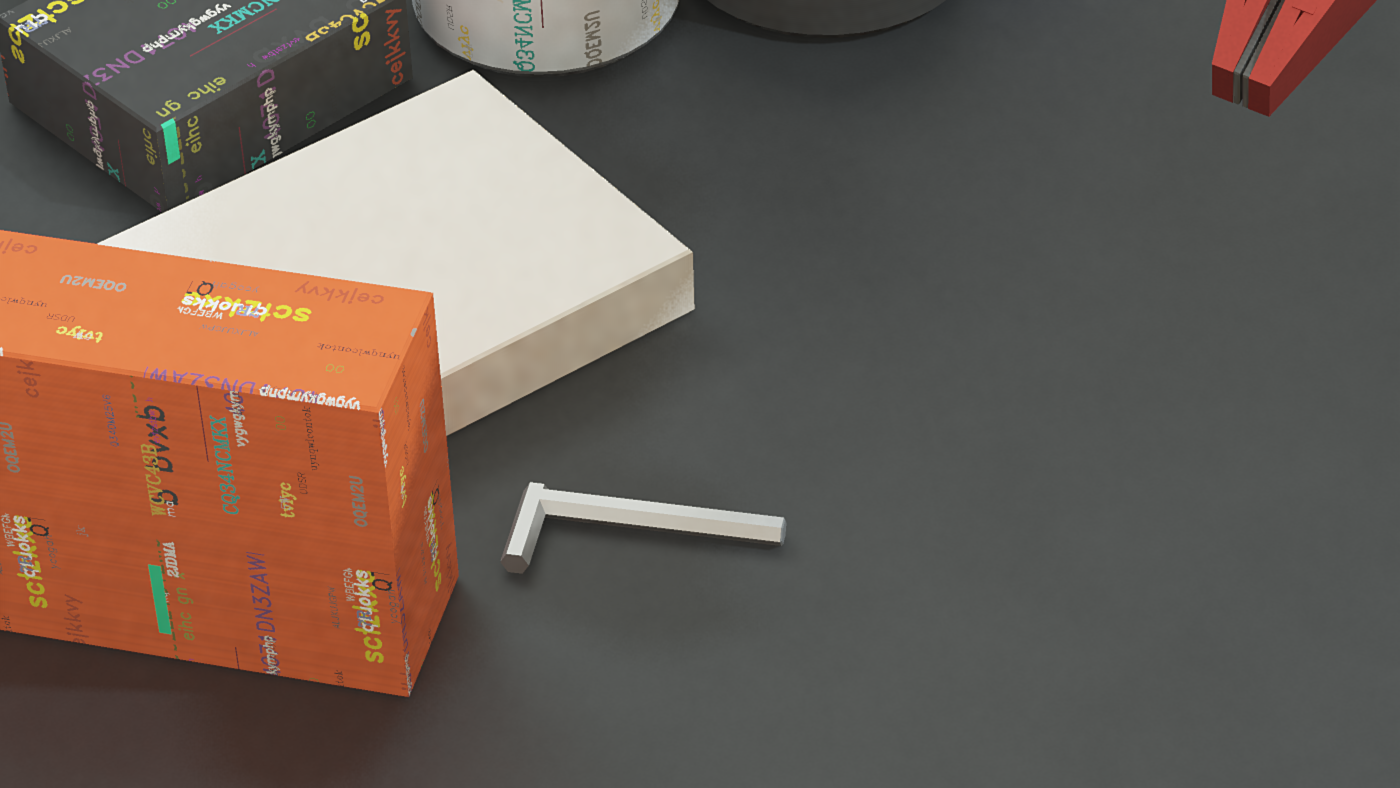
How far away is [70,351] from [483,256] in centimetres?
15.2

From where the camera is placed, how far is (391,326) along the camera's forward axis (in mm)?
814

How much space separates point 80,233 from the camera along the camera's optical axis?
3.213ft

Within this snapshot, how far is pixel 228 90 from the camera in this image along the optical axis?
975 mm

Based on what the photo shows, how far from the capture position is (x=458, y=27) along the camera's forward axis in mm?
1018

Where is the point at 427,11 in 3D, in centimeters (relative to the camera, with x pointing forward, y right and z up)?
(102.6, -7.4, 10.4)

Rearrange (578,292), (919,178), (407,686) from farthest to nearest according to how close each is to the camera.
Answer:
(919,178), (578,292), (407,686)

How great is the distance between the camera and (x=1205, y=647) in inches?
33.87

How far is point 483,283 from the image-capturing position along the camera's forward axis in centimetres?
93.0

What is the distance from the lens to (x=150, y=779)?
0.84m

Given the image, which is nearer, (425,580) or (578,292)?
(425,580)

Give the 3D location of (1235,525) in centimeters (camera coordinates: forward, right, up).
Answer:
(89.0, 12.6, -3.1)

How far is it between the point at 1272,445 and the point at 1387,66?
157mm

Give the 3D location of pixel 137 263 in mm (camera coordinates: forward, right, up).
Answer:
(832, -124, 29)

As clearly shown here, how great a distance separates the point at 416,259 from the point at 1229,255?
206 millimetres

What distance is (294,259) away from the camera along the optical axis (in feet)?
3.08

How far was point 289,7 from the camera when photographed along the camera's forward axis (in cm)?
100.1

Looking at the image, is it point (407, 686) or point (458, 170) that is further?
point (458, 170)

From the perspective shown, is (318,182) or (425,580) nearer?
(425,580)

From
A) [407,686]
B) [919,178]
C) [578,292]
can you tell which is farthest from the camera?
[919,178]

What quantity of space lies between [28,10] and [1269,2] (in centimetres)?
41.5

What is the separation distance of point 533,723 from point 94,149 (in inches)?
9.29

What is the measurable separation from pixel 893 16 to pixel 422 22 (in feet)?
0.42
